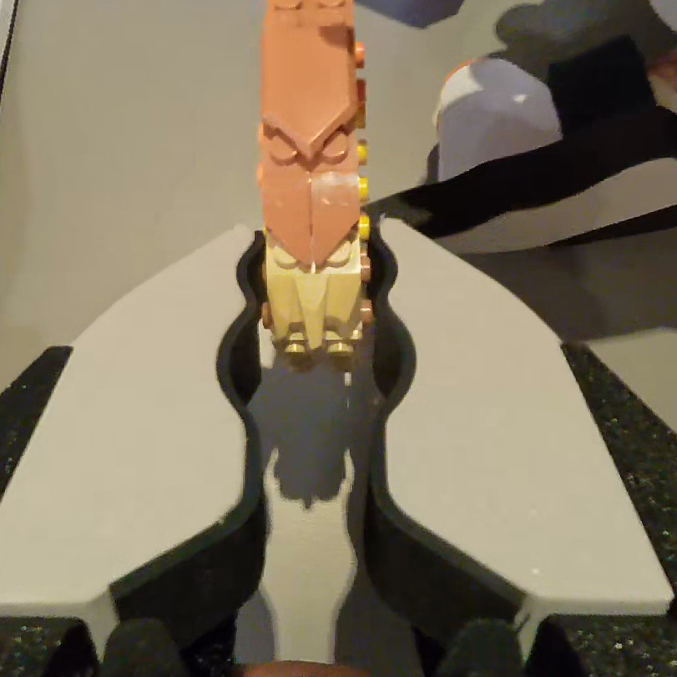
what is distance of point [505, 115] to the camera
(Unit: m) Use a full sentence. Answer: The estimated depth of point [505, 115] from the camera is 0.182 m.
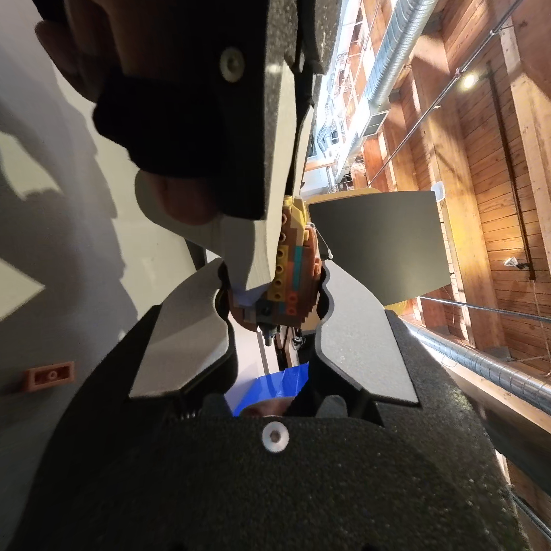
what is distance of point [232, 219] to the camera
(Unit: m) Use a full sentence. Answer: The estimated depth of point [232, 219] from the camera is 0.076 m.
